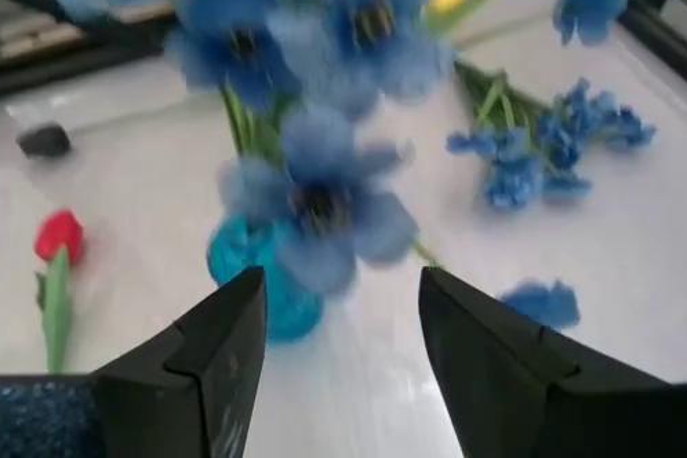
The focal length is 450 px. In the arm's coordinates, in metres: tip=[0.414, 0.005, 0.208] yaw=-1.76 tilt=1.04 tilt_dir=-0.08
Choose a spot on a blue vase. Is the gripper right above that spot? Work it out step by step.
Blue vase: at (239, 249)
Where the gripper would land: (381, 454)
Gap right in the image ≈ -0.066 m
Gap up in the image ≈ 0.087 m
Image right, in the arm's axes = (cos(yaw), sin(yaw)) = (cos(-1.76), sin(-1.76)) = (-0.188, -0.982)
Image up, in the arm's axes = (-sin(yaw), cos(yaw)) = (0.982, -0.188)
Move = gap right * image right + gap up * image up = -0.066 * (-0.188, -0.982) + 0.087 * (0.982, -0.188) = (0.098, 0.048) m
New position = tip + move = (0.414, 0.005) + (0.098, 0.048) = (0.512, 0.053) m
Length of the move = sqrt(0.098^2 + 0.048^2) = 0.109 m
Lined up (within 0.02 m)? 0.109 >= 0.02, so no
